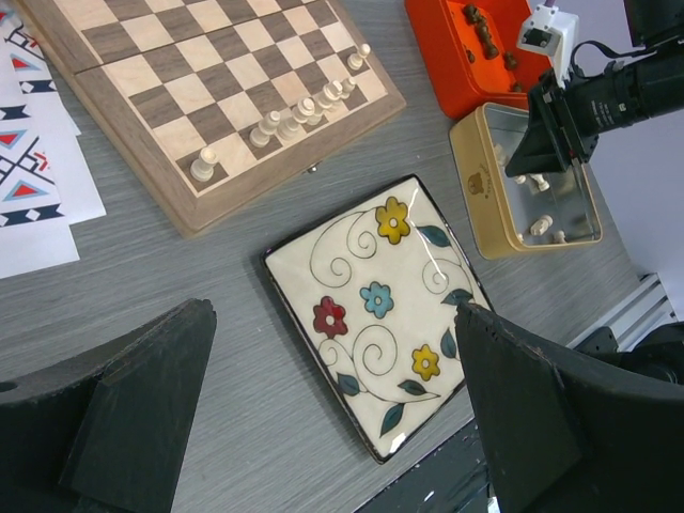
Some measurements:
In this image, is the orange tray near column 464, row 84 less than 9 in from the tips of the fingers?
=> no
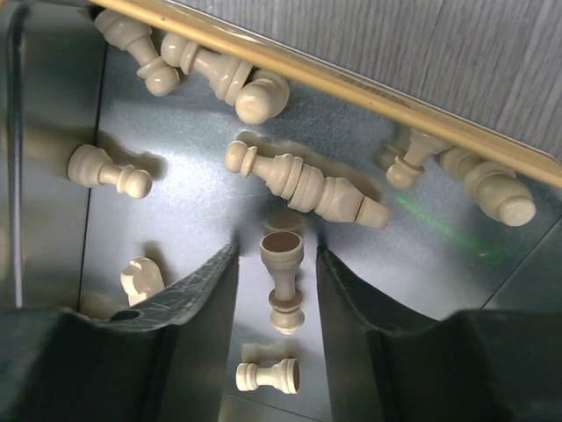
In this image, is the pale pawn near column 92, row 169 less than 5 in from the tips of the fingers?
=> yes
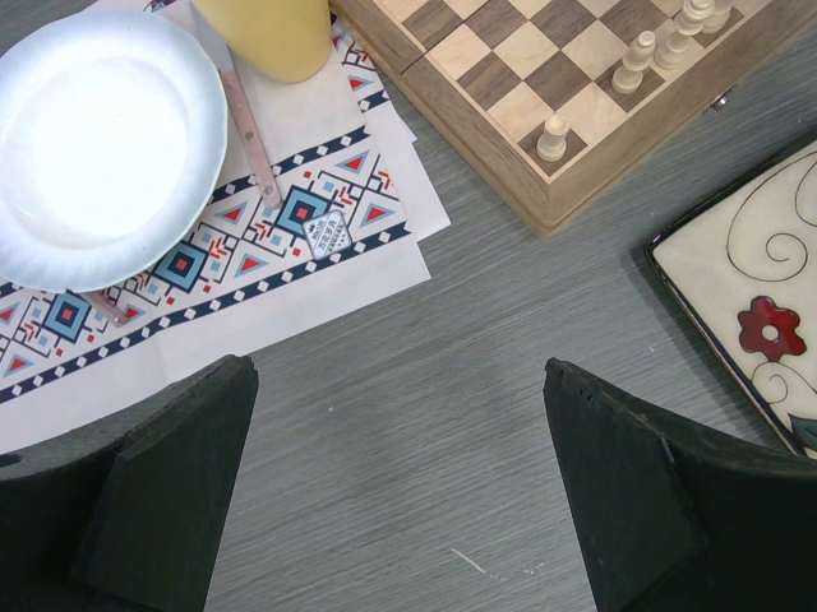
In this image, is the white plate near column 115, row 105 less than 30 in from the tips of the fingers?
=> yes
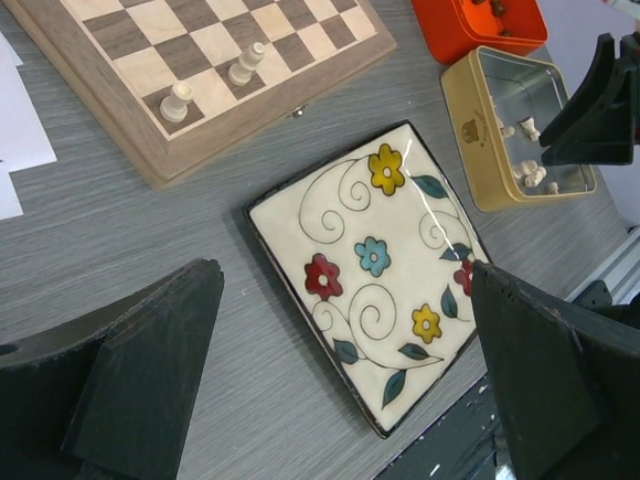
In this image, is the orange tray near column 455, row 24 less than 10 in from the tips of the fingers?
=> no
